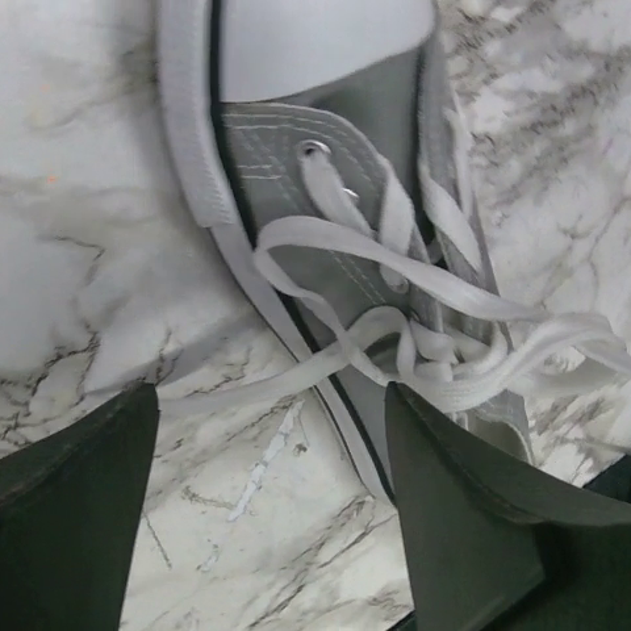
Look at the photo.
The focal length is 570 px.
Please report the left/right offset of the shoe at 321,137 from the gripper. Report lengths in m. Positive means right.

+0.014

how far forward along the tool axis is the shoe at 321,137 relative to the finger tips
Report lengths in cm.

5.0

